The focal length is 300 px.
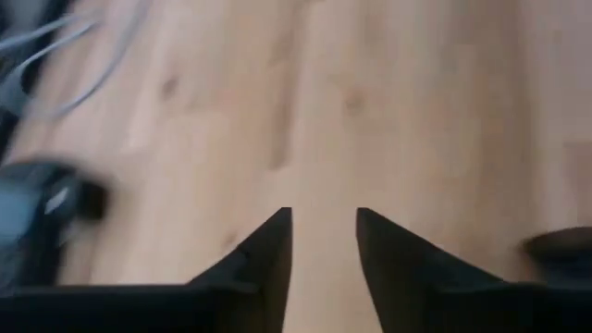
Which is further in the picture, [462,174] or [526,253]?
[462,174]

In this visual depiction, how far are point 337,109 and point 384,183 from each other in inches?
2.80

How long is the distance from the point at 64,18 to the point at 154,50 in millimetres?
207

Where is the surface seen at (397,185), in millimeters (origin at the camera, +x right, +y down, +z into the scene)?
(68, 11, 206)

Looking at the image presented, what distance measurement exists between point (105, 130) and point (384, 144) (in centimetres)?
28.5

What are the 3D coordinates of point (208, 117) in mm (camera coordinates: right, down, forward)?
(-83, -47, 277)

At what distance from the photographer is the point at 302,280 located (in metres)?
0.204

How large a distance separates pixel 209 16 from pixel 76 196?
225 millimetres

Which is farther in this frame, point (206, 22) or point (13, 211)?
point (206, 22)

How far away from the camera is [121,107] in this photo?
320 mm

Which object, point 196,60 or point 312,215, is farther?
point 196,60

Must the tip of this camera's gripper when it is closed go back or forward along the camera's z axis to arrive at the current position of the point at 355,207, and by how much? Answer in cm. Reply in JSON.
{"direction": "forward", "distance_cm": 10.0}

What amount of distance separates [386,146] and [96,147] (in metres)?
0.291

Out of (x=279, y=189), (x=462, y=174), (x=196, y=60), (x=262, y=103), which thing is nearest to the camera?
(x=462, y=174)

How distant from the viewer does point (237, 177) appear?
0.809ft

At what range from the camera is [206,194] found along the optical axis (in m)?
0.250

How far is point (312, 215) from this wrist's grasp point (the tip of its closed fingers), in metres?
0.108

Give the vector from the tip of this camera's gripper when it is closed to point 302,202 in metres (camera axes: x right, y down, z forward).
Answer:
(-0.008, 0.005, 0.113)

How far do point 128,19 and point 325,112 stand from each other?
0.987 ft

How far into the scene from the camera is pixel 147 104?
309mm

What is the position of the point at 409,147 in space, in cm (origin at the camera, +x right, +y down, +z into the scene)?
(7.8, -1.5, 21.1)

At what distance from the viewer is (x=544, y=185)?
0.587 feet

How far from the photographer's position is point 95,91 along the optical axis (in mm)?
344

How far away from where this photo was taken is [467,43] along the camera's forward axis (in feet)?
0.731

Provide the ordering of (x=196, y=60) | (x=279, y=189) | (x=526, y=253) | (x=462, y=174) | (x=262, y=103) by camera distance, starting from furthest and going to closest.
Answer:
(x=196, y=60) > (x=262, y=103) > (x=279, y=189) > (x=462, y=174) > (x=526, y=253)

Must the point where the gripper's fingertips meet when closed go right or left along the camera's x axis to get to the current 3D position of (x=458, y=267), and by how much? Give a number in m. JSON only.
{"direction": "right", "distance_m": 0.024}

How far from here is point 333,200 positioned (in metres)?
0.216
